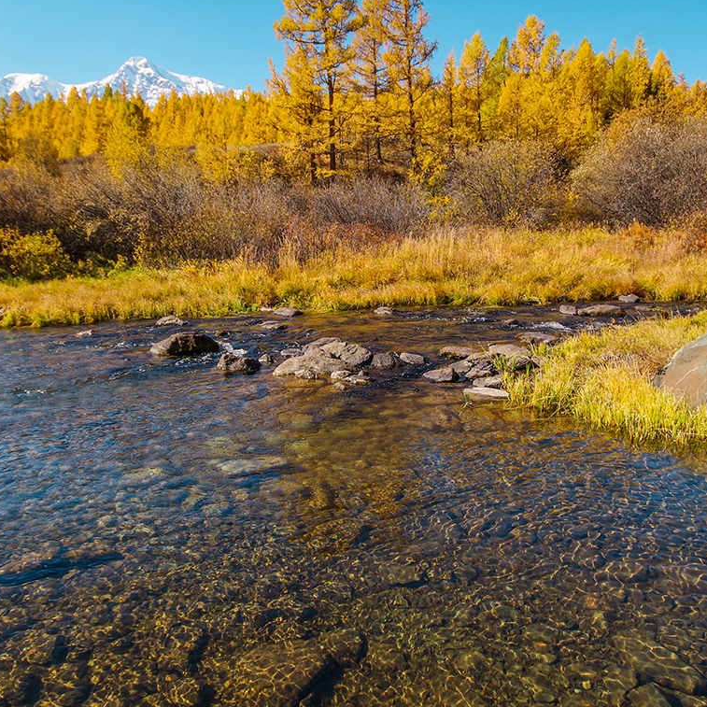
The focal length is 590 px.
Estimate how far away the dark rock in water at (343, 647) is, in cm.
369.5
